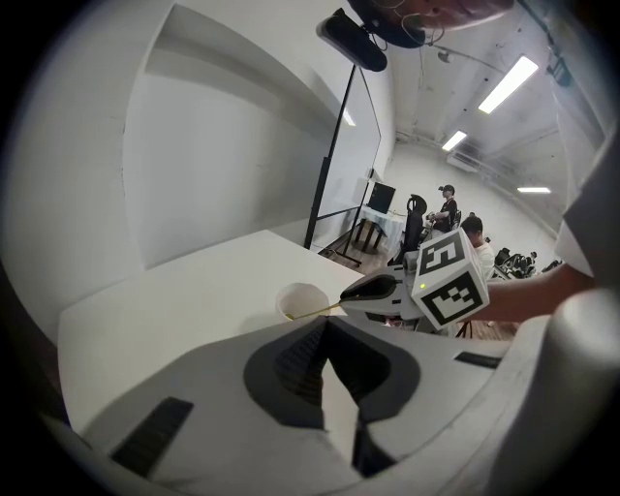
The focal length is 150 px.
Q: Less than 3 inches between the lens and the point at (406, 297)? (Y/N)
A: N
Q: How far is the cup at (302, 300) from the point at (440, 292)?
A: 9.6 inches
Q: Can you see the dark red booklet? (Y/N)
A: N
